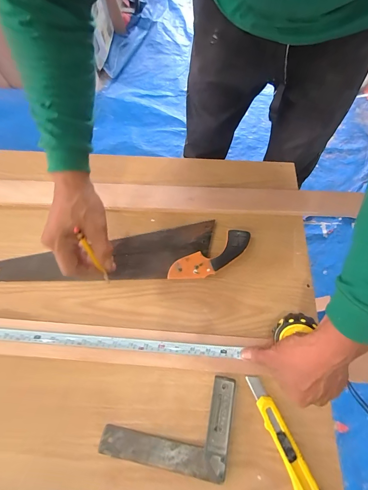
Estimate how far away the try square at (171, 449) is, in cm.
38.5
